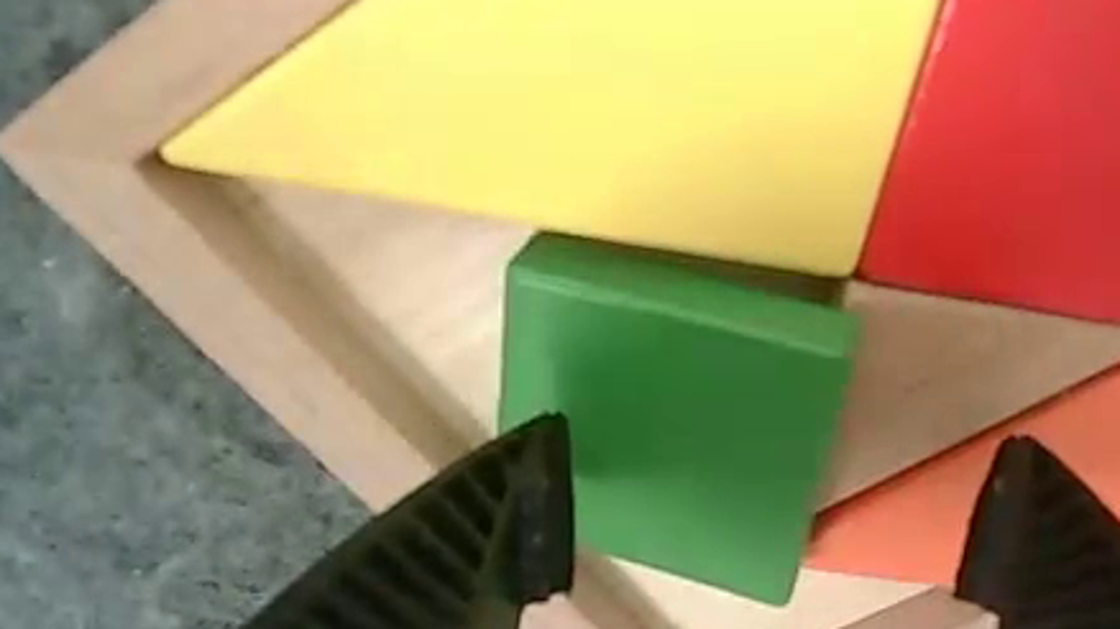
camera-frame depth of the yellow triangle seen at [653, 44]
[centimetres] 11.2 centimetres
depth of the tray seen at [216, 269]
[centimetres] 12.5 centimetres
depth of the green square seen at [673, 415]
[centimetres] 12.7 centimetres
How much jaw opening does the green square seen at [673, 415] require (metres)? 0.037 metres
